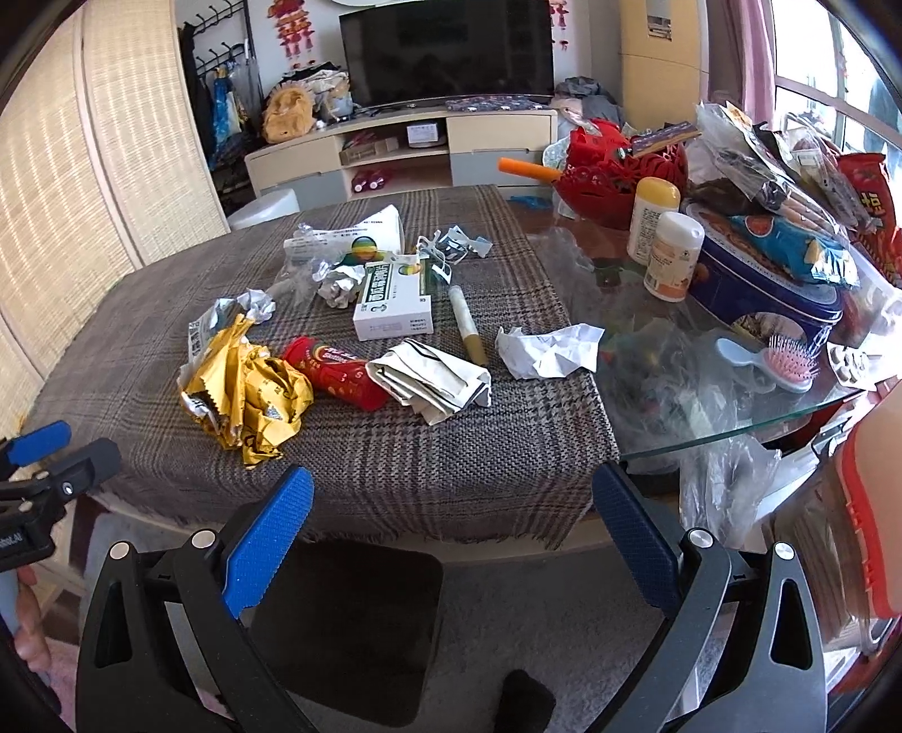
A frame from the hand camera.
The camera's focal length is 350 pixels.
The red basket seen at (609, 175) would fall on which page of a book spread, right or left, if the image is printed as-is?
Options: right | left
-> right
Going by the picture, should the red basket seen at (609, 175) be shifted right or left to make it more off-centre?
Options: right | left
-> right
